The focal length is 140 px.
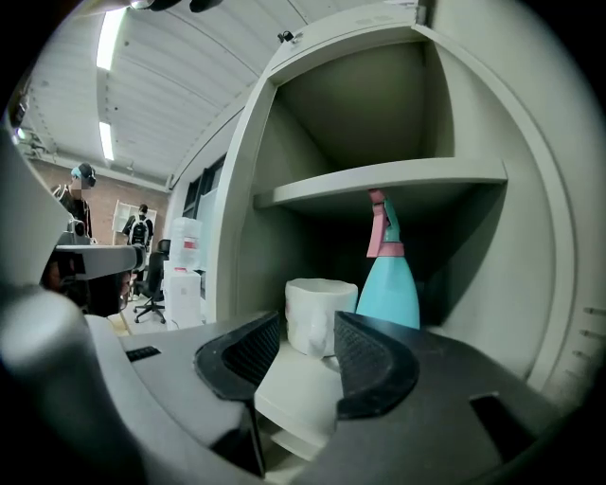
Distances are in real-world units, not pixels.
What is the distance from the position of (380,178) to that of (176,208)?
4113mm

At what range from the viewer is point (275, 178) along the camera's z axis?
23.6 cm

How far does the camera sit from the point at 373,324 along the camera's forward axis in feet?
0.233

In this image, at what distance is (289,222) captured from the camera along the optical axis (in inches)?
10.28

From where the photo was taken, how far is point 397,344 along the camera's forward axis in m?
0.047

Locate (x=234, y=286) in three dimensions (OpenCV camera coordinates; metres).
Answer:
(-0.075, 0.049, 0.141)

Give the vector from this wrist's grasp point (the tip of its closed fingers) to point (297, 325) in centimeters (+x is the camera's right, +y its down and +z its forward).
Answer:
(0.0, 4.9, 5.1)

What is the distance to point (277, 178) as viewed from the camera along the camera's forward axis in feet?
0.793

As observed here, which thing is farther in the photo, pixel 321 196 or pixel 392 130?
pixel 392 130

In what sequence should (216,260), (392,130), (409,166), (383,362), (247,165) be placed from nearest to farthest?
(383,362) → (409,166) → (216,260) → (247,165) → (392,130)

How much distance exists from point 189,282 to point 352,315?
1.414m

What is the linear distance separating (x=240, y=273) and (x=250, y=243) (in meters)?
0.042

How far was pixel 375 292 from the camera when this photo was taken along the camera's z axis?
139 mm

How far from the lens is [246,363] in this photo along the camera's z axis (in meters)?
0.059

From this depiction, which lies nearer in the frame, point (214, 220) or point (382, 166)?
point (382, 166)

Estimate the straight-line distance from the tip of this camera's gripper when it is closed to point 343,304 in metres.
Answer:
0.071

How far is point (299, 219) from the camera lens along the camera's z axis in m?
0.289

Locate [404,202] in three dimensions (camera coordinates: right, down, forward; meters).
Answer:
(0.126, -0.048, 0.153)

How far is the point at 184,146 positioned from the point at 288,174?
3.452 meters

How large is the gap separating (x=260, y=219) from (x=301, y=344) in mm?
179

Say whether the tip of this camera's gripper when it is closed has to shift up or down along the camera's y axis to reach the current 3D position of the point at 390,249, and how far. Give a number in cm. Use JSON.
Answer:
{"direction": "up", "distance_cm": 4.3}

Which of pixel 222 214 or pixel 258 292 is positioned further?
pixel 258 292

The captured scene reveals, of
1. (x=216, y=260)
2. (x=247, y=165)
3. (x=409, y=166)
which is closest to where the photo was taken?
(x=409, y=166)

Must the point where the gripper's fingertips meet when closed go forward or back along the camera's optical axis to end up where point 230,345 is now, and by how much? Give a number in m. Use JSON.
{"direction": "back", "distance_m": 0.056}

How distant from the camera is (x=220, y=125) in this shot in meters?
1.516

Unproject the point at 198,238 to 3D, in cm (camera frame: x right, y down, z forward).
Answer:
(-99.1, -2.3, 116.4)

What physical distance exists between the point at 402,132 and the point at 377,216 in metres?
0.344
